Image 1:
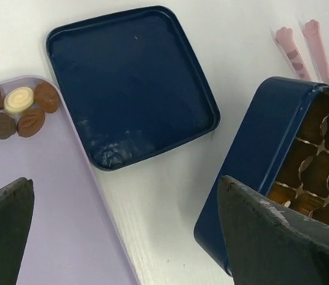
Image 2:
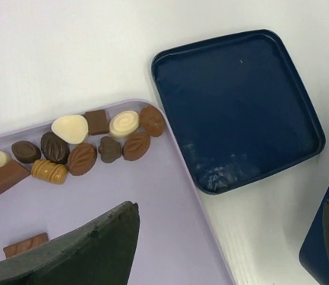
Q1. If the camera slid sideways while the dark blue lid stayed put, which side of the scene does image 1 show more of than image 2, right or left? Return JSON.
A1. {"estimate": "right"}

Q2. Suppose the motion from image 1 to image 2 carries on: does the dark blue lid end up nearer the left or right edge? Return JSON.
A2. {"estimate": "right"}

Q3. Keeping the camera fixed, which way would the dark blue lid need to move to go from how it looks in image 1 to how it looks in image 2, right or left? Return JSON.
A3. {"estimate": "right"}

